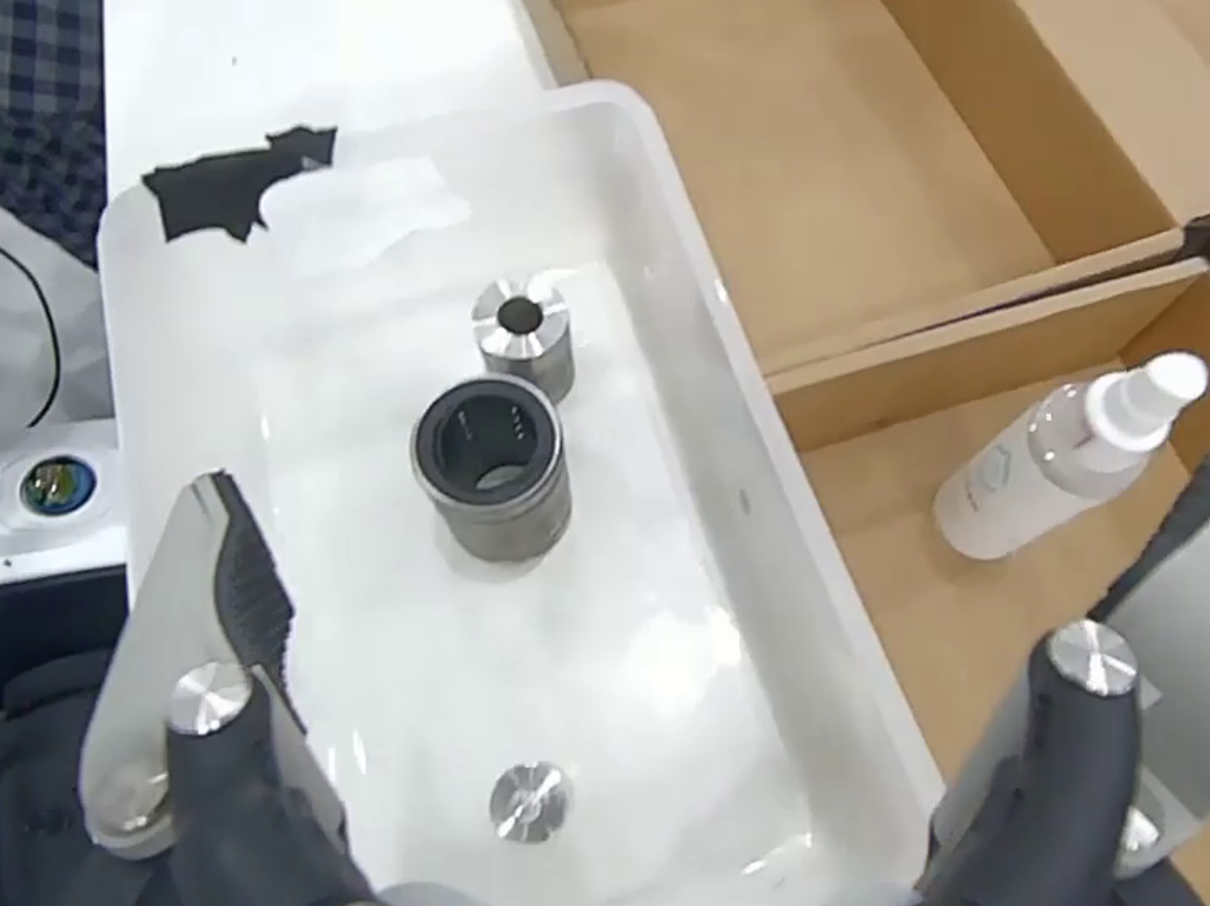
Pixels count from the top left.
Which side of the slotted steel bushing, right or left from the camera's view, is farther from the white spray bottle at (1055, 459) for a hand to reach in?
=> left
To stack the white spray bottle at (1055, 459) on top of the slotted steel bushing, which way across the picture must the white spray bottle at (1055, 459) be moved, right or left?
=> left
